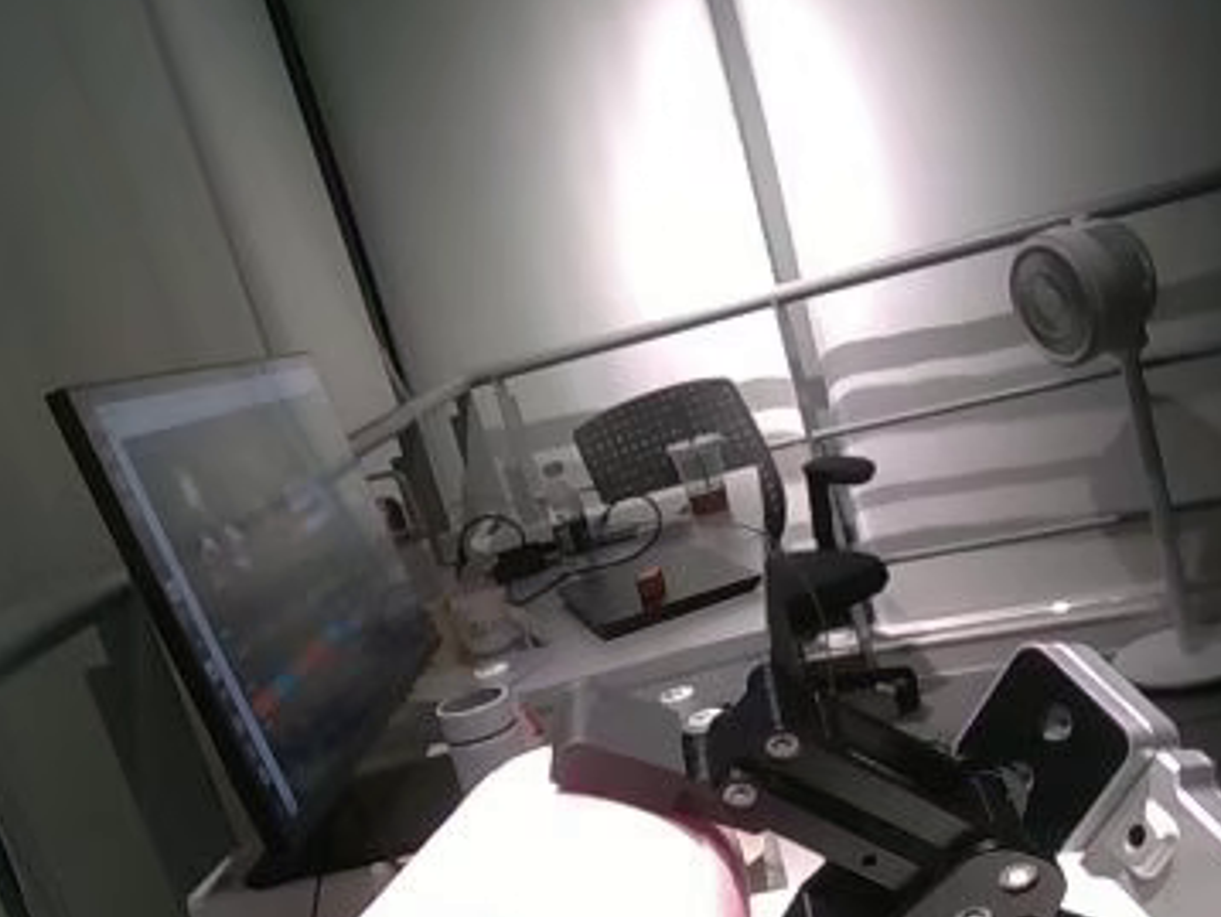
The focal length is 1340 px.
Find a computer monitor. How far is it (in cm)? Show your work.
Position in the image: (223, 475)
Edges: (177, 375), (359, 757)
Apparent size = √((359 - 177)² + (757 - 375)²) = 423 px
Physical size ≈ 35.7 cm
Distance from the camera = focal length · physical size / apparent size = 1340 · 35.7 / 423 = 113.1 cm
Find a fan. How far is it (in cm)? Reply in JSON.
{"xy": [1079, 281], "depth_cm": 261.4}
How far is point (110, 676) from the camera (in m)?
1.265
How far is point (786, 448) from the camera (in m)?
3.234
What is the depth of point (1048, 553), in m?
3.234
